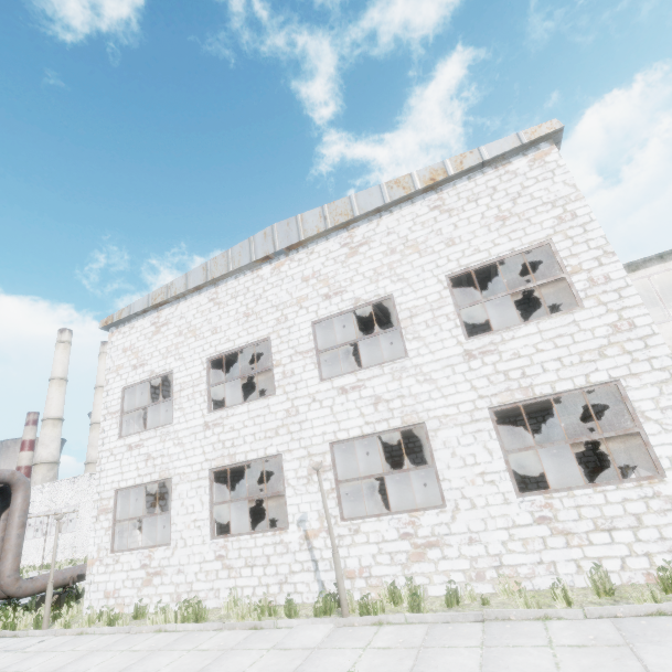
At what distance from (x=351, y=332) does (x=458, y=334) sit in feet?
41.0

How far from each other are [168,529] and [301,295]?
12.3 m

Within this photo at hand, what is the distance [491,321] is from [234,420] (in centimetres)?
1388

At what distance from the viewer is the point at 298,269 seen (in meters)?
12.8

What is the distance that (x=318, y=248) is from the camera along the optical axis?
1274 centimetres

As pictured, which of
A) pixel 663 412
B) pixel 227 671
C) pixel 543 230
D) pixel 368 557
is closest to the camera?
pixel 227 671

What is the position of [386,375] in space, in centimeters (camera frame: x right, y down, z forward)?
(147, 116, 1027)

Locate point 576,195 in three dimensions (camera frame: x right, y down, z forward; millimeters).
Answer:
(6538, -3806, 9670)

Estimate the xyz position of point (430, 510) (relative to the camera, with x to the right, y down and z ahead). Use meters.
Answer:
(2.36, 4.35, 8.75)

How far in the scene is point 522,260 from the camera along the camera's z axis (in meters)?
16.3

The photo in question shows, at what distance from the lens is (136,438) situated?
13516mm

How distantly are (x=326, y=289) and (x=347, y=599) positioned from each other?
28.3ft

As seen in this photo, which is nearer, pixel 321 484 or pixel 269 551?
pixel 321 484

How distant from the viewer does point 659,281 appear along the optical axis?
13.1 m

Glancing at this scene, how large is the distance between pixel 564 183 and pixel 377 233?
5.40 meters

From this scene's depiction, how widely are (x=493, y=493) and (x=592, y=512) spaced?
75.6 inches

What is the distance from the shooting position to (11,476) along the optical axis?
13695 millimetres

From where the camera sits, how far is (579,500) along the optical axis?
7.66m

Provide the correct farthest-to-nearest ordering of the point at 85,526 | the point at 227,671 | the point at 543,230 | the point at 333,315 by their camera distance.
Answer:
the point at 85,526 → the point at 333,315 → the point at 543,230 → the point at 227,671

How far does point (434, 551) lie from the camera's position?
333 inches

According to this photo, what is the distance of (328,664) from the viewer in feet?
19.1

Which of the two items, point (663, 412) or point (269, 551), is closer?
point (663, 412)

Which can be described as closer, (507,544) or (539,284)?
(507,544)
